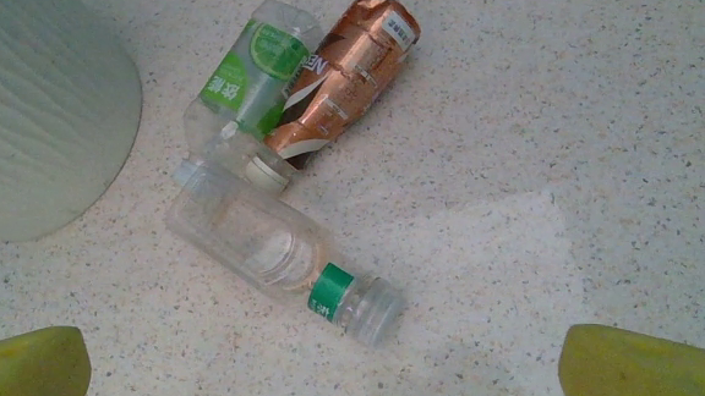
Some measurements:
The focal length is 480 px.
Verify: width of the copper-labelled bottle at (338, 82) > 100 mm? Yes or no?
No.
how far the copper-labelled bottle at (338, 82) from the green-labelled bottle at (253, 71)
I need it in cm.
6.4 cm.
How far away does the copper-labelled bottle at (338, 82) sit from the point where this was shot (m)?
0.332 m.
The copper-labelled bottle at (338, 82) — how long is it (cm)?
13.4 cm.
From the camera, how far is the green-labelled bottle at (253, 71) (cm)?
35.0 cm.
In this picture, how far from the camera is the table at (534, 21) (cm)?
36.8 cm.
